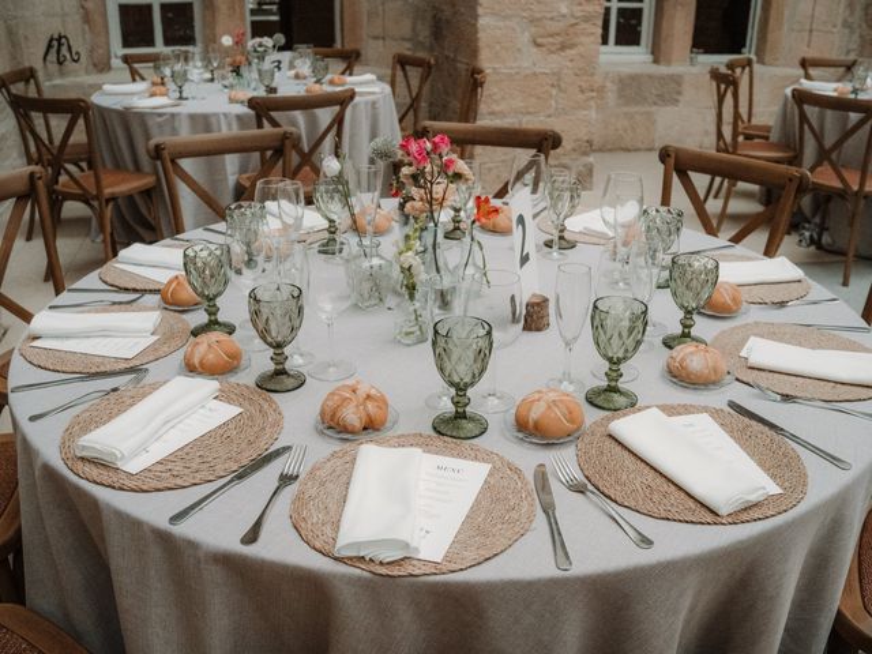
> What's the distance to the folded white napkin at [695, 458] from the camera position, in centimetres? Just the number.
185.5
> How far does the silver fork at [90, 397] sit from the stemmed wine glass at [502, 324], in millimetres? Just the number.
664
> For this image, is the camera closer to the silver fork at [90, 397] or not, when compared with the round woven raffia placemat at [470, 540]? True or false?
False.
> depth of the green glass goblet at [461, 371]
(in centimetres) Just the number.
189.0
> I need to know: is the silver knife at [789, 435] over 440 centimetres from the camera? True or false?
False.
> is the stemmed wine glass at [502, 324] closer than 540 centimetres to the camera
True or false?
True.
